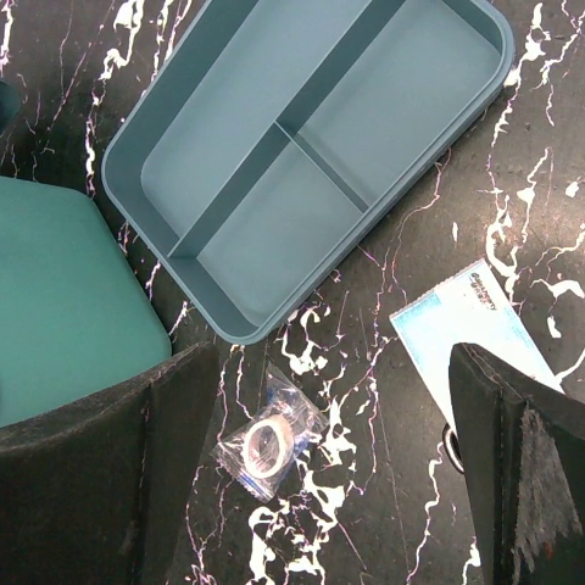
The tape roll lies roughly 15.9 cm from the fingertips.
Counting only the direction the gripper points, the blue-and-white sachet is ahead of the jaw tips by 6.3 cm.
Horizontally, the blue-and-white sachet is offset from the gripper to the right.
